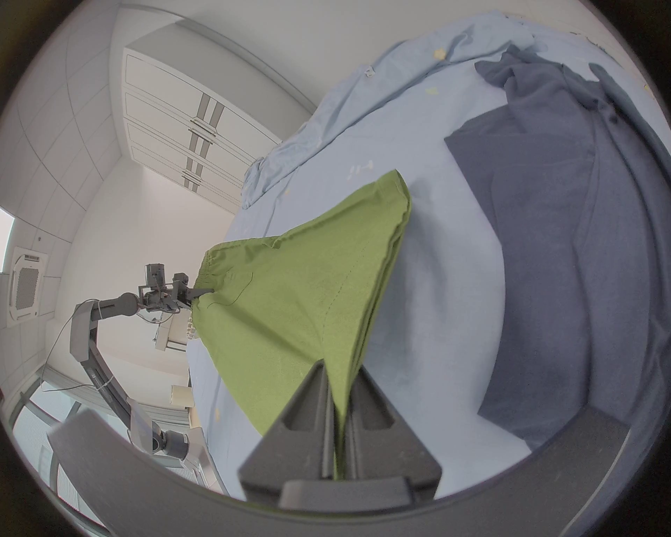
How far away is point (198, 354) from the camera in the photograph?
0.600m

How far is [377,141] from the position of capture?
28.0 centimetres

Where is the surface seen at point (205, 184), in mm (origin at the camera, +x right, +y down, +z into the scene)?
(-1469, -957, 1665)

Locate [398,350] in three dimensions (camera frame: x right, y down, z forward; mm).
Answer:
(52, 66, 136)

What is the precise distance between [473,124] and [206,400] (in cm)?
82.1

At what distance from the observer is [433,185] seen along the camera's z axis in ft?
0.557

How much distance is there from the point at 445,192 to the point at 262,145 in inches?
55.96

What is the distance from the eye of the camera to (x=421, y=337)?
0.127 m

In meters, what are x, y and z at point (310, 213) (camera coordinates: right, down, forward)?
(-0.047, -0.107, 0.337)

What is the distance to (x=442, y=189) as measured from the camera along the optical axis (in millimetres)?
160

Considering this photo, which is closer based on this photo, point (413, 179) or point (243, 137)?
point (413, 179)

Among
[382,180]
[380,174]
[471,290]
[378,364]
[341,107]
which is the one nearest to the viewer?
[471,290]

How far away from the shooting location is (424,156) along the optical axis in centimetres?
19.2

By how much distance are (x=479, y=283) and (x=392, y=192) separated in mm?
111

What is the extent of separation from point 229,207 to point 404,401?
2.621 m

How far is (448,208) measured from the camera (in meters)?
0.149

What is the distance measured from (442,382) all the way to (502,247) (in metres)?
0.109

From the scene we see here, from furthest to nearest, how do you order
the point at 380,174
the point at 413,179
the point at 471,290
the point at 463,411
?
the point at 380,174 → the point at 413,179 → the point at 471,290 → the point at 463,411

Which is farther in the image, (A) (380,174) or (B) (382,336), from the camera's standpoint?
(A) (380,174)

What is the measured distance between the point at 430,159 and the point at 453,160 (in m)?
0.030

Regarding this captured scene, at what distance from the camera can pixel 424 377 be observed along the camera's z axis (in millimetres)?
113

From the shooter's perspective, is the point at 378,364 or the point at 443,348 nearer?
the point at 443,348

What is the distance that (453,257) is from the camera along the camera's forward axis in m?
0.133
